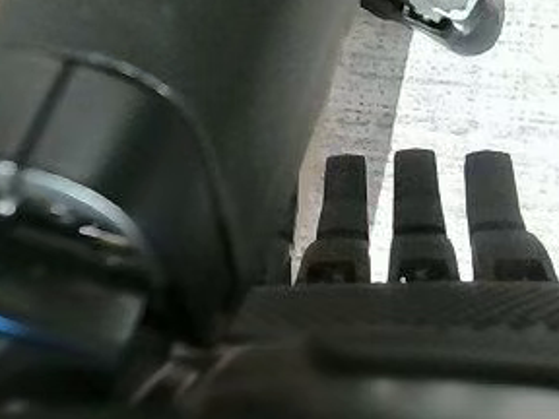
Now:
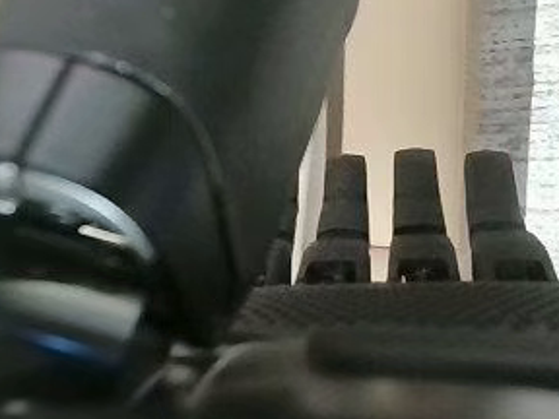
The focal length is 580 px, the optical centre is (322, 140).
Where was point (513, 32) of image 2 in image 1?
[378, 97]
